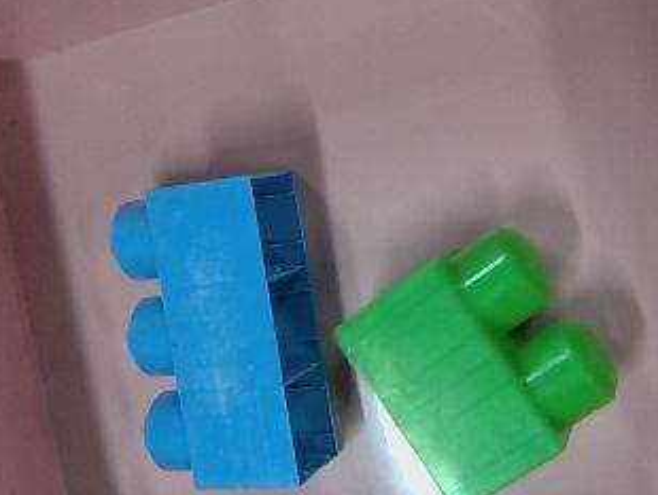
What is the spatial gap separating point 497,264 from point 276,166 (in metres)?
0.089

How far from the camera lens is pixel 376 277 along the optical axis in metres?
0.318

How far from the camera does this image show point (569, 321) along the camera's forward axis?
29.8cm

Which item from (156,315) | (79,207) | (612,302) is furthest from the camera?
(79,207)

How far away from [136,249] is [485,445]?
0.404 ft

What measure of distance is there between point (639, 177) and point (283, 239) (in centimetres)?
10.8

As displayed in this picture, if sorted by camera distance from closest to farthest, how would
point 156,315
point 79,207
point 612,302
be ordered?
point 612,302 < point 156,315 < point 79,207

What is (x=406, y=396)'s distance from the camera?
0.929 feet

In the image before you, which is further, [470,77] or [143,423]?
[143,423]

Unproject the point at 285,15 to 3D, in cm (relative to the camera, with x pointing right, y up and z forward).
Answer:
(-1.4, 7.5, 31.8)

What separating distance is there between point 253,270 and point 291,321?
21 millimetres

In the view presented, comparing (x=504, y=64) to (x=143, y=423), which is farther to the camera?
(x=143, y=423)

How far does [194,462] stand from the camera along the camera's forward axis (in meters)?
0.312

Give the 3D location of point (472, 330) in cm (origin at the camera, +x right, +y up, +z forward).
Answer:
(4.0, -2.3, 27.5)

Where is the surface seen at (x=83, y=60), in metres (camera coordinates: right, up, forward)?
(-0.086, 0.065, 0.347)

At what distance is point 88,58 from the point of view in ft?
1.137

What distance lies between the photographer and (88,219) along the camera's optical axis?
1.162 ft

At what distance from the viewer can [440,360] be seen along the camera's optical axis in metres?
0.279

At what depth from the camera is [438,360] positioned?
10.97 inches

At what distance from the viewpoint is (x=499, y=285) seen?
10.76 inches

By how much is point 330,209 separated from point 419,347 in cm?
6.3

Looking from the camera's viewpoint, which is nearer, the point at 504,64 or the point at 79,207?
the point at 504,64

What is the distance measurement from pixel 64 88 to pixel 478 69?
149 mm
